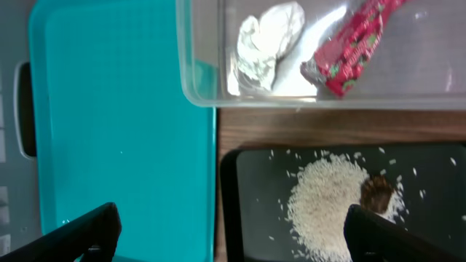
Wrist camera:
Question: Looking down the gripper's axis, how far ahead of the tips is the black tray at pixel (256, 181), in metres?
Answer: Around 0.175 metres

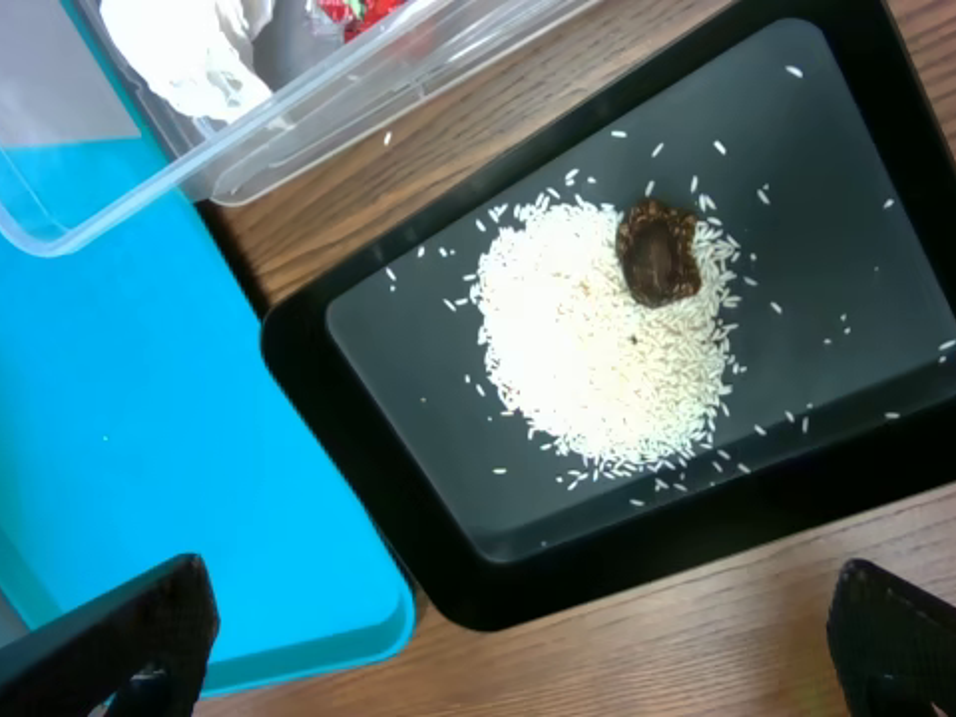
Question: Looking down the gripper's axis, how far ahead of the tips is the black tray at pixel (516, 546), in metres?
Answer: Around 0.197 metres

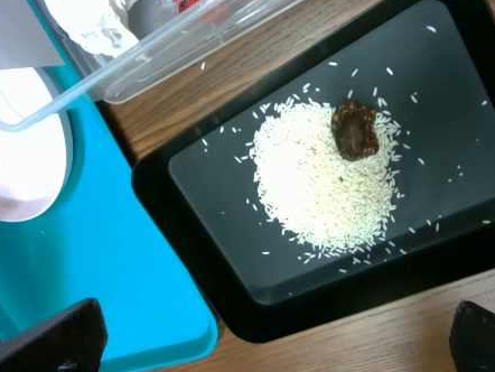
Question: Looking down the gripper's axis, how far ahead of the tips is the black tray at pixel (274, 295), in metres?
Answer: Around 0.197 metres

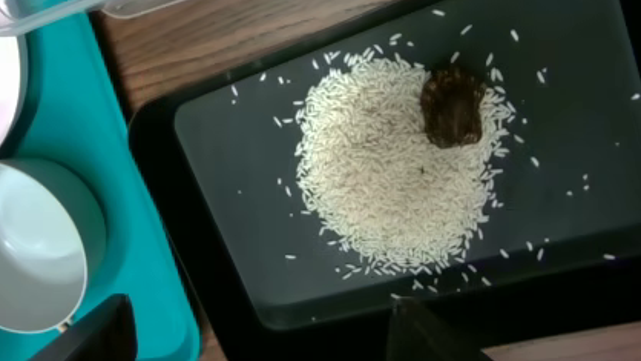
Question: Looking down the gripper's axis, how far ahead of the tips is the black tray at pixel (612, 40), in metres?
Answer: Around 0.171 metres

